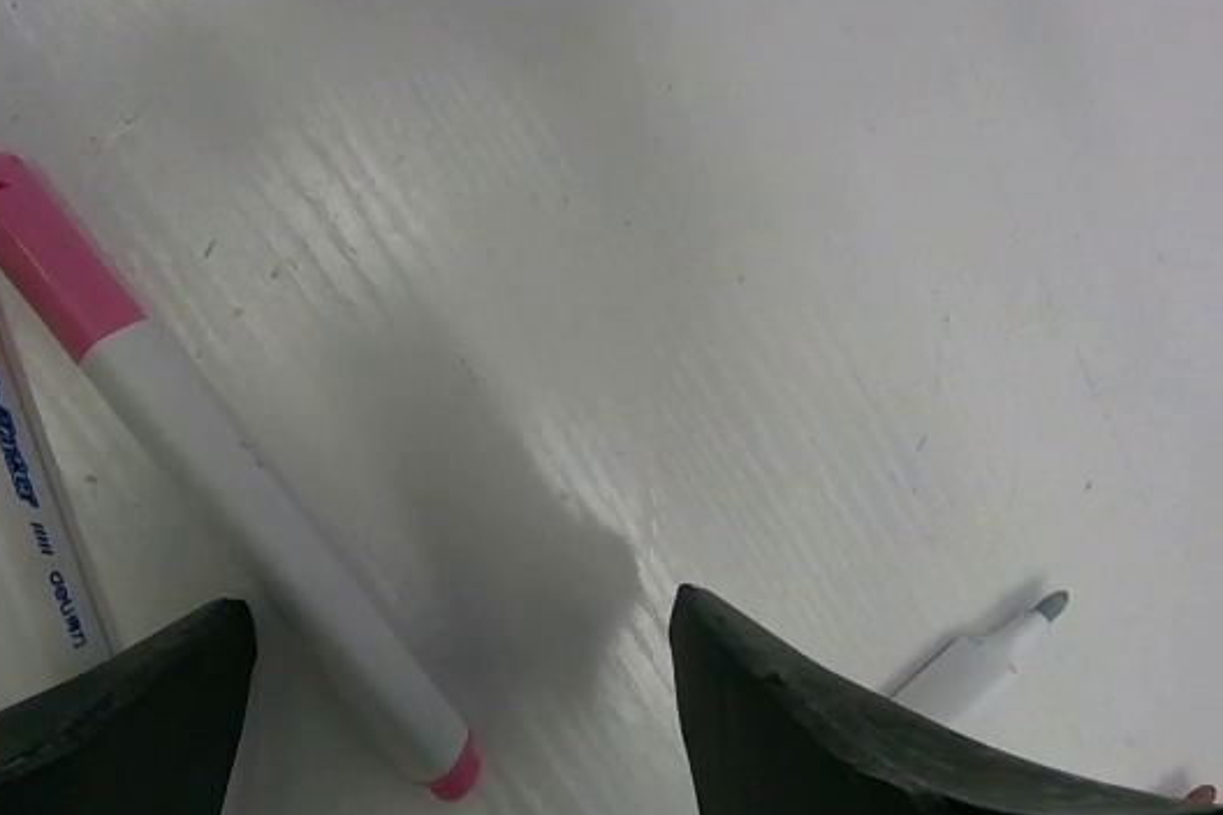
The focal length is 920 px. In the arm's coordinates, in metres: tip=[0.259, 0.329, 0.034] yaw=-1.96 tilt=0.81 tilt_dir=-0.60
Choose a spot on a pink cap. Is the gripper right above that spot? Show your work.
Pink cap: at (1, 197)
Going straight down, the gripper lands at: (450, 604)
Offset right in the image ~ -0.065 m
Offset up in the image ~ 0.064 m
Image right, in the arm's axes = (cos(yaw), sin(yaw)) = (cos(-1.96), sin(-1.96)) = (-0.379, -0.925)
Image up, in the arm's axes = (-sin(yaw), cos(yaw)) = (0.925, -0.379)
Move = offset right * image right + offset up * image up = -0.065 * (-0.379, -0.925) + 0.064 * (0.925, -0.379) = (0.084, 0.036) m
Goal = tip + move = (0.259, 0.329) + (0.084, 0.036) = (0.343, 0.365) m
Length of the move = sqrt(0.084**2 + 0.036**2) = 0.091 m
Lined up (within 0.02 m)? 0.091 >= 0.02, so no
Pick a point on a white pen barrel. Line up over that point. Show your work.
White pen barrel: at (144, 373)
Going straight down, the gripper lands at: (450, 604)
Offset right in the image ~ -0.047 m
Offset up in the image ~ 0.039 m
Image right, in the arm's axes = (cos(yaw), sin(yaw)) = (cos(-1.96), sin(-1.96)) = (-0.379, -0.925)
Image up, in the arm's axes = (-sin(yaw), cos(yaw)) = (0.925, -0.379)
Move = offset right * image right + offset up * image up = -0.047 * (-0.379, -0.925) + 0.039 * (0.925, -0.379) = (0.054, 0.029) m
Goal = tip + move = (0.259, 0.329) + (0.054, 0.029) = (0.313, 0.358) m
Length of the move = sqrt(0.054**2 + 0.029**2) = 0.061 m
Lined up to begin with (within 0.02 m)? 0.061 >= 0.02, so no
